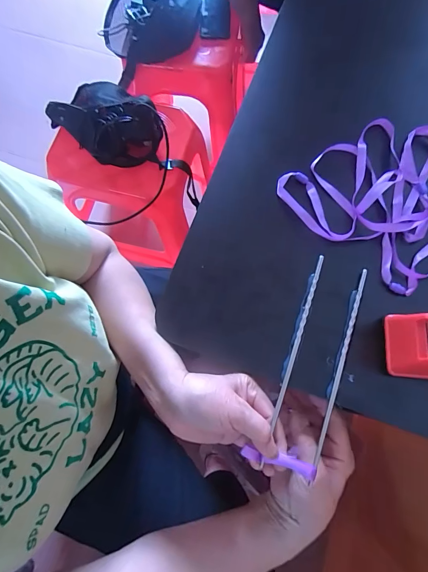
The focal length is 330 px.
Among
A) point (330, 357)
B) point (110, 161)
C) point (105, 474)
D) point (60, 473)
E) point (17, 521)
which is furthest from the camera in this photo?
point (110, 161)

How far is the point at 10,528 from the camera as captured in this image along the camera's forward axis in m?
0.238

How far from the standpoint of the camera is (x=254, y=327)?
0.345 meters

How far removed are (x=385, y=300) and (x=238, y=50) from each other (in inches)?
37.64

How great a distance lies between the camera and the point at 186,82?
2.792 feet

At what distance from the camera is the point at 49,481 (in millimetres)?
270

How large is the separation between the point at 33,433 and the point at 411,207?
44.8 cm

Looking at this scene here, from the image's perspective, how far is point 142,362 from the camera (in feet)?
1.089

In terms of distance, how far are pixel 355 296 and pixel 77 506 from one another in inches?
19.05

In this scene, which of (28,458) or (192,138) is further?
(192,138)

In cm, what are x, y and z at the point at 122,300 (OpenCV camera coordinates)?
(-10.2, 1.6, 36.1)

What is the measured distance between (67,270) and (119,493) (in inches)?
14.43

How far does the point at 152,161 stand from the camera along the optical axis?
72.3 cm

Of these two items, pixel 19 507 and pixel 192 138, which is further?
pixel 192 138

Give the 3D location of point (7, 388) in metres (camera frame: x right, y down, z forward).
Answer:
(-0.142, 0.070, 0.223)

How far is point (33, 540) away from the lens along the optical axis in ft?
0.857

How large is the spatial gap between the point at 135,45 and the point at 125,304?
0.768 m

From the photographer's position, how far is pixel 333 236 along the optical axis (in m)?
0.368

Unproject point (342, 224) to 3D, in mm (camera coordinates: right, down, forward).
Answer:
(158, -75, 398)

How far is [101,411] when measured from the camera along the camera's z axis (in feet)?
1.133

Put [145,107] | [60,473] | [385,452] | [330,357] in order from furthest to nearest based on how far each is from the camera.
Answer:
[385,452], [145,107], [330,357], [60,473]

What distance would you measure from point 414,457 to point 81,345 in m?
0.718

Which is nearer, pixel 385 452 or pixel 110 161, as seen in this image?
pixel 110 161
